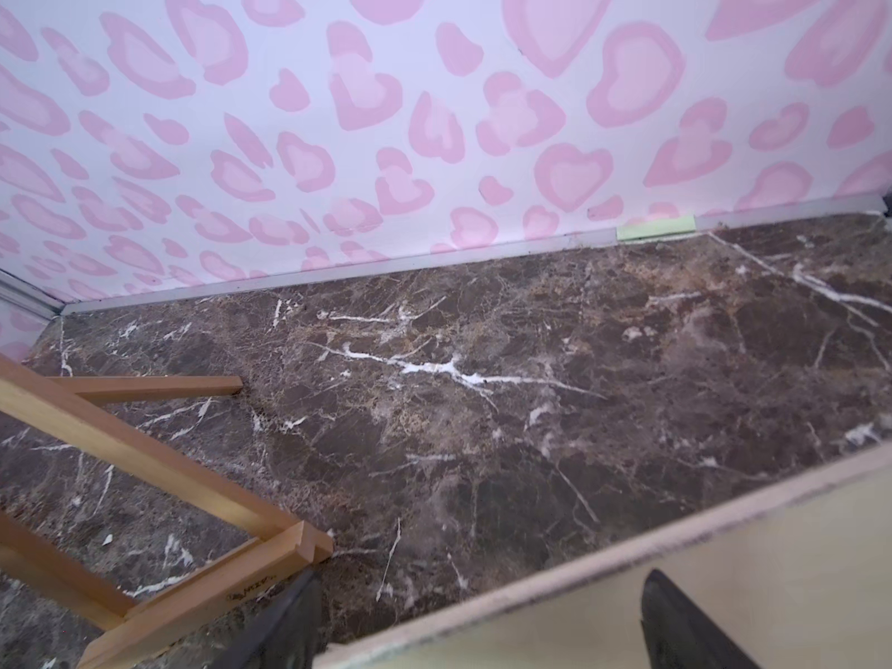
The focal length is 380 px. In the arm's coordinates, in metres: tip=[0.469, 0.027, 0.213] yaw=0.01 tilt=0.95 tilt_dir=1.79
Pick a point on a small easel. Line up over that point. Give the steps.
Small easel: pixel (149, 619)
Where the gripper would land: (559, 539)
Gap right in the image: about -0.300 m
Gap up in the image: about -0.052 m
Image right, in the arm's axes = (cos(yaw), sin(yaw)) = (cos(0.01), sin(0.01)) = (1.000, 0.010)
Image up, in the arm's axes = (-sin(yaw), cos(yaw)) = (-0.010, 1.000)
Move = gap right * image right + gap up * image up = -0.300 * (1.000, 0.010) + (-0.052) * (-0.010, 1.000) = (-0.299, -0.055) m
New position = tip + move = (0.469, 0.027) + (-0.299, -0.055) = (0.170, -0.028) m
Length of the move = sqrt((-0.299)^2 + (-0.055)^2) = 0.304 m
Lined up already (within 0.02 m)? 0.304 >= 0.02, so no
